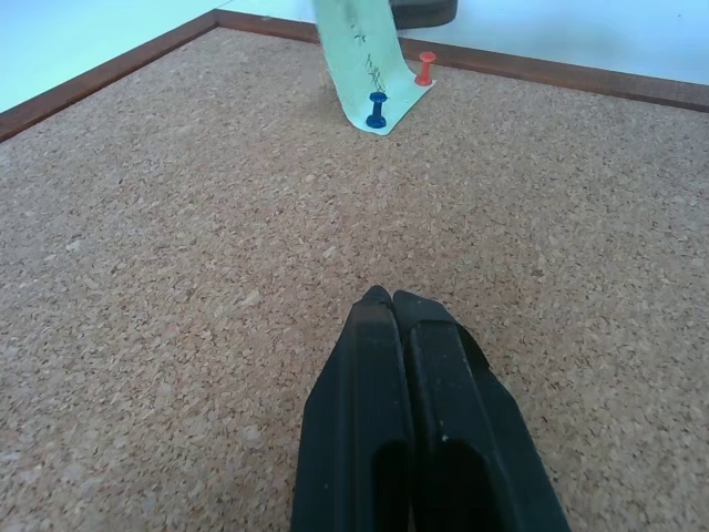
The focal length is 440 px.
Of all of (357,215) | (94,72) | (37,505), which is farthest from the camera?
(94,72)

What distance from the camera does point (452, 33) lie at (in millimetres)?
247

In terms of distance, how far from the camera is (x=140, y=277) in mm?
120

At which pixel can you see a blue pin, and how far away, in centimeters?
(376, 116), 16.5 centimeters

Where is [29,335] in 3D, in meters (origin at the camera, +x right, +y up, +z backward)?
(-0.082, -0.016, -0.108)

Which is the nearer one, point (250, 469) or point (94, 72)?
point (250, 469)

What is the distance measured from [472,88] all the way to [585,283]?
0.359ft

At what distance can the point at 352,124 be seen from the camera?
0.554 ft

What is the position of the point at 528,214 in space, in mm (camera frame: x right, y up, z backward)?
(52, 17, -130)

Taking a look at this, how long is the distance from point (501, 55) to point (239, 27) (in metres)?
0.145

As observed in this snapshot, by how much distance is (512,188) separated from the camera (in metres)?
0.139

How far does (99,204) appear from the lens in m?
0.142

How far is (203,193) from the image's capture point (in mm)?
144

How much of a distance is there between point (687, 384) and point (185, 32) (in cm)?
27.0

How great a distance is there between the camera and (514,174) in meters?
0.144

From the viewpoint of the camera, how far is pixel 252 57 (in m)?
0.216

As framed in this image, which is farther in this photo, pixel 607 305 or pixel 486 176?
pixel 486 176

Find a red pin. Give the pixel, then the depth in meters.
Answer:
(427, 69), 0.186 meters

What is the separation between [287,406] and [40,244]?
97 millimetres
